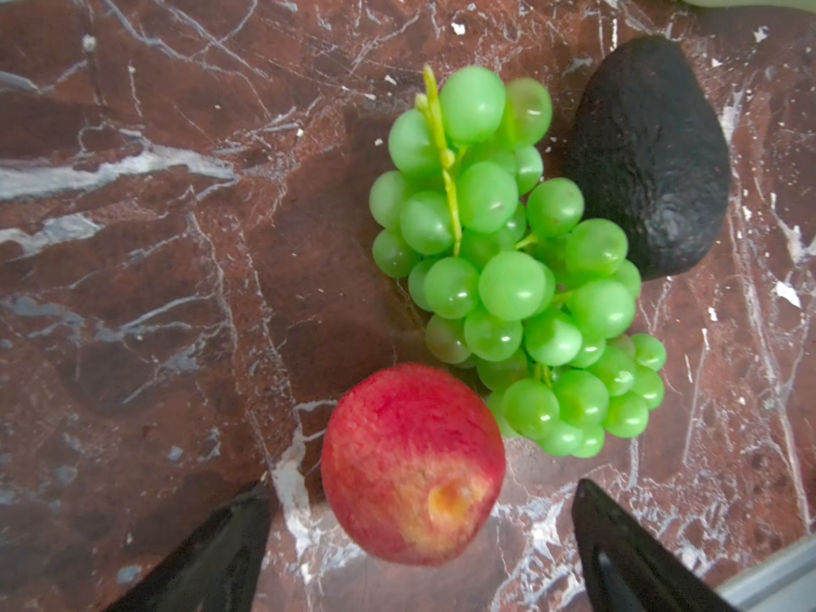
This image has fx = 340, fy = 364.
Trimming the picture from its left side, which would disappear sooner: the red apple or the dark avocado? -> the red apple
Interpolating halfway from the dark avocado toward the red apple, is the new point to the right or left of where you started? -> left
